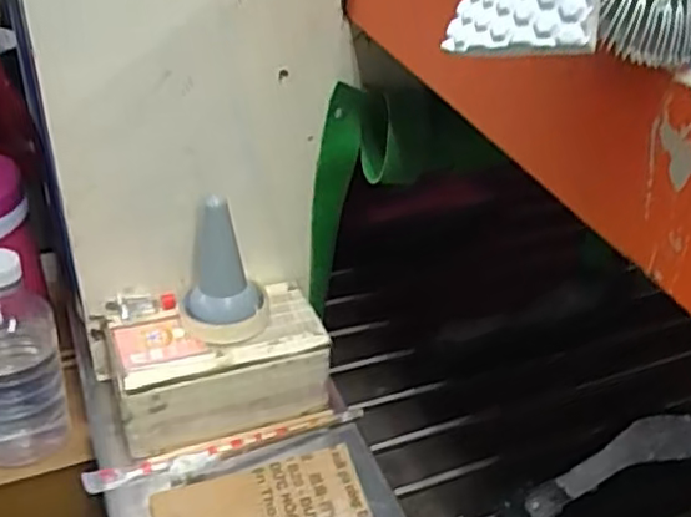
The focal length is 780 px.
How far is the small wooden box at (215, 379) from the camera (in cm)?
76.6
